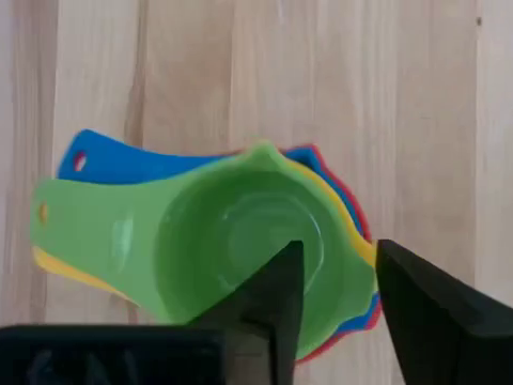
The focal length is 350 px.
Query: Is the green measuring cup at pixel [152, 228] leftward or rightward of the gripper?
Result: Left
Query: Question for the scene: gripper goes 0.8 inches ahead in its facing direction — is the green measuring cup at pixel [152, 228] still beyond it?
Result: No
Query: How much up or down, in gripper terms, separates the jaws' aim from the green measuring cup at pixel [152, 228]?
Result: Up by 0.2 inches
